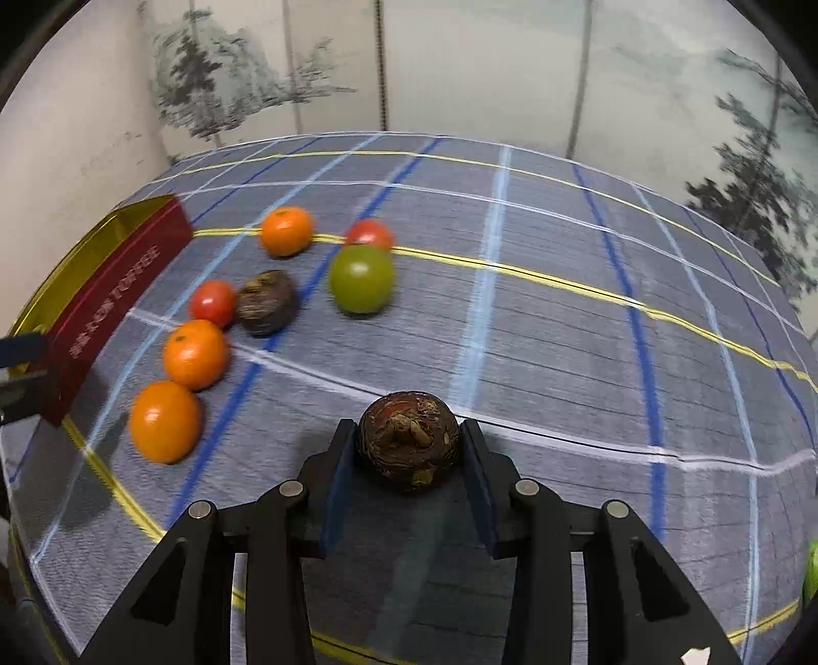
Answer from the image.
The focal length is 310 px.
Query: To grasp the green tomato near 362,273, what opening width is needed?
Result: Edge to edge, the green tomato near 362,273 spans 0.032 m.
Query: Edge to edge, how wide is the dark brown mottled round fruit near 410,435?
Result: Edge to edge, the dark brown mottled round fruit near 410,435 spans 0.035 m.
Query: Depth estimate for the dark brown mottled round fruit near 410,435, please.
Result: The distance from the camera to the dark brown mottled round fruit near 410,435 is 0.100 m.
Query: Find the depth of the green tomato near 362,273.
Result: From where the picture was taken, the green tomato near 362,273 is about 0.148 m away.
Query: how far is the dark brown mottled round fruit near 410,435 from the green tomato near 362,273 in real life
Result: The straight-line distance between the green tomato near 362,273 and the dark brown mottled round fruit near 410,435 is 0.083 m.
